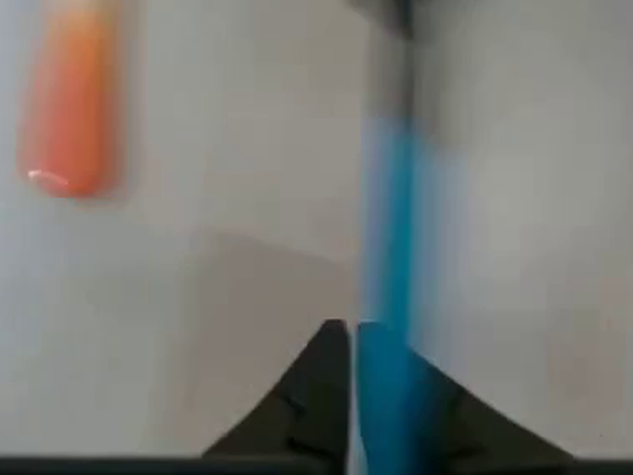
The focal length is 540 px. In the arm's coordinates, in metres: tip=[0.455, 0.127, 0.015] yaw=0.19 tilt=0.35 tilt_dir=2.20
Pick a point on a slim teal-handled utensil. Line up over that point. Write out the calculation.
Slim teal-handled utensil: pixel (386, 241)
Going straight down, the gripper lands at: (363, 330)
Error right in the image: about 0.005 m
Error up in the image: about 0.020 m
Image right, in the arm's axes = (cos(yaw), sin(yaw)) = (cos(0.19), sin(0.19)) = (0.982, 0.189)
Image up, in the arm's axes = (-sin(yaw), cos(yaw)) = (-0.189, 0.982)
Move = error right * image right + error up * image up = 0.005 * (0.982, 0.189) + 0.020 * (-0.189, 0.982) = (0.001, 0.021) m
New position = tip + move = (0.455, 0.127) + (0.001, 0.021) = (0.456, 0.148) m
Distance to move = sqrt(0.001^2 + 0.021^2) = 0.021 m
Lined up before the move (within 0.02 m)? 0.021 >= 0.02, so no
